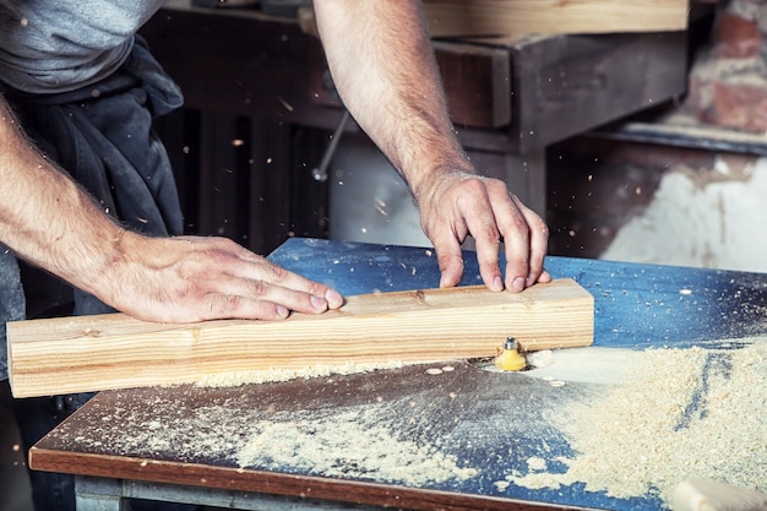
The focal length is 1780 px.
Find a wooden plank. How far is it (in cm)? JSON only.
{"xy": [297, 338], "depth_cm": 137.9}
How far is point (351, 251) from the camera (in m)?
1.70
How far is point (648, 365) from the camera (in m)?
1.39
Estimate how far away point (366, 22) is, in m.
1.71
